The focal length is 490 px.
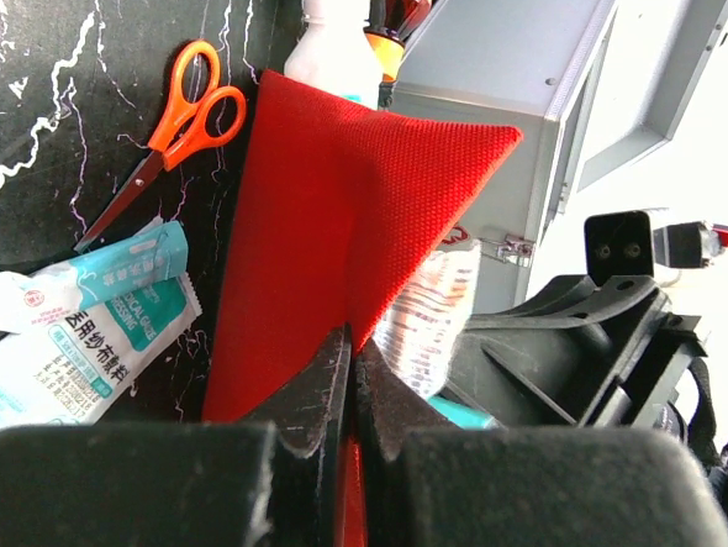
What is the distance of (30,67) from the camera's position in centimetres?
13.5

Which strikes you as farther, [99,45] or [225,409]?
[225,409]

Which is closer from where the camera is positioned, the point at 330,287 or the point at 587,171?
the point at 330,287

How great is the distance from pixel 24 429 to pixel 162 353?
19.7 centimetres

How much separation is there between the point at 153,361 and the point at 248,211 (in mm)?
88

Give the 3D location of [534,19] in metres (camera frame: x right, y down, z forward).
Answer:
(0.111, -0.165, 0.315)

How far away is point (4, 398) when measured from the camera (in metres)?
0.155

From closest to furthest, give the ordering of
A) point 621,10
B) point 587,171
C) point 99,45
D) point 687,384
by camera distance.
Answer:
point 99,45 → point 687,384 → point 621,10 → point 587,171

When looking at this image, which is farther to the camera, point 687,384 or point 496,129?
point 687,384

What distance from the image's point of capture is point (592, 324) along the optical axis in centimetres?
20.2

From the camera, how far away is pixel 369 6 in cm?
23.2

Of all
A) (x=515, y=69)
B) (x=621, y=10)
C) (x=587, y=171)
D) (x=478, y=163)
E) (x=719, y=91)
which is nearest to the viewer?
(x=478, y=163)

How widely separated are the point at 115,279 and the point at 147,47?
0.269 feet

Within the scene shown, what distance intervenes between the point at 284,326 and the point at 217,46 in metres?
0.116

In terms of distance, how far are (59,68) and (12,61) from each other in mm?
13

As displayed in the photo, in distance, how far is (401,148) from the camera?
0.131 metres

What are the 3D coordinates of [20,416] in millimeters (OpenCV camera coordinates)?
(-118, 49, 162)

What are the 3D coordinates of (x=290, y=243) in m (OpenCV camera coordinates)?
(-0.024, -0.010, 0.160)

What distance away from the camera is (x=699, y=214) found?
656 mm

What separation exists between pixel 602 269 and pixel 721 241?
5.5 cm

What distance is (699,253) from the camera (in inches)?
9.38

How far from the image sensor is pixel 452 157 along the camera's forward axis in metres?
0.128

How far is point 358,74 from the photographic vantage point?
0.212 m
